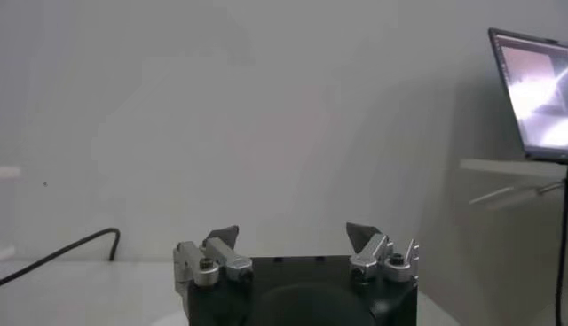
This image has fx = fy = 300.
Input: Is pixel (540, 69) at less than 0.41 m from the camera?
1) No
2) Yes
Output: 1
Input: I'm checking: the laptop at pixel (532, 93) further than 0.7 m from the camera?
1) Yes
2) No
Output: 2
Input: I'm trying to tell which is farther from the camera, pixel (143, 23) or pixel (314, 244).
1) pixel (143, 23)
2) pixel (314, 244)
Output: 2
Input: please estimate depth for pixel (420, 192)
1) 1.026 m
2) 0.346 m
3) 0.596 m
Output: 3
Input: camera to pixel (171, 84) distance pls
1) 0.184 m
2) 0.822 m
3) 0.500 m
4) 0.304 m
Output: 3
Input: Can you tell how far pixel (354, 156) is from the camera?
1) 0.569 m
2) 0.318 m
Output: 1
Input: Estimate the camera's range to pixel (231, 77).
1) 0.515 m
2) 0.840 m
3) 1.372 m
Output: 1
